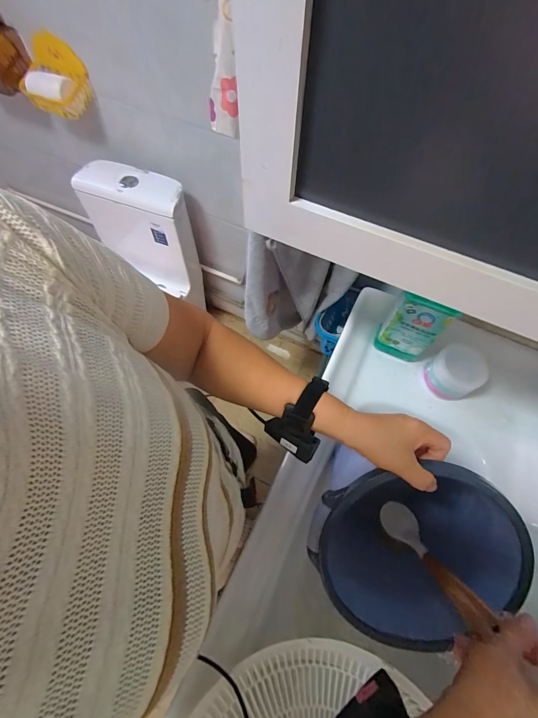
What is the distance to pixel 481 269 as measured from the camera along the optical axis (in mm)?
307

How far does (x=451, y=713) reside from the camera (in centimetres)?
26.2

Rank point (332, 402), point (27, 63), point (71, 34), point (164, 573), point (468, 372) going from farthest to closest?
point (27, 63), point (71, 34), point (468, 372), point (332, 402), point (164, 573)

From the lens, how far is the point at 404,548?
493mm

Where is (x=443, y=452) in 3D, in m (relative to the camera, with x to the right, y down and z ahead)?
(0.199, 0.107, 0.363)

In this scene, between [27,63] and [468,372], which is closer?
[468,372]

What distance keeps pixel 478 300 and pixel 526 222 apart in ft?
0.765

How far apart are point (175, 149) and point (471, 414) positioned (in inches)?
40.23

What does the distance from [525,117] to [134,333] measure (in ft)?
1.517

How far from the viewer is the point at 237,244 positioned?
1217 millimetres

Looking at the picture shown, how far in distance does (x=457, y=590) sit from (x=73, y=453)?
18.08 inches

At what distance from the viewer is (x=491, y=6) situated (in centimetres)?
23.5

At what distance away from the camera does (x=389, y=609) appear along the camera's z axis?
1.382 ft

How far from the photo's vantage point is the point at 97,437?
0.184 m

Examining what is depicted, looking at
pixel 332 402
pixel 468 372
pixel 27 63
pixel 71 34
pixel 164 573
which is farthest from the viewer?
pixel 27 63

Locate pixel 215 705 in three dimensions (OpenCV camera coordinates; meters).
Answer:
(-0.070, 0.448, 0.412)

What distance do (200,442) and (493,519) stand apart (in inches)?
15.68

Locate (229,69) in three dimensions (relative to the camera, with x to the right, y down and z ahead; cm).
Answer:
(-6.7, -49.7, 54.6)

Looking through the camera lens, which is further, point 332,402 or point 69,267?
point 332,402

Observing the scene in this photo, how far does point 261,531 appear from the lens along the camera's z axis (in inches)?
20.64

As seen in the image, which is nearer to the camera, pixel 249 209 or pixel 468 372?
pixel 249 209

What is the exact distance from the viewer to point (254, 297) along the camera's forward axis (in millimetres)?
801
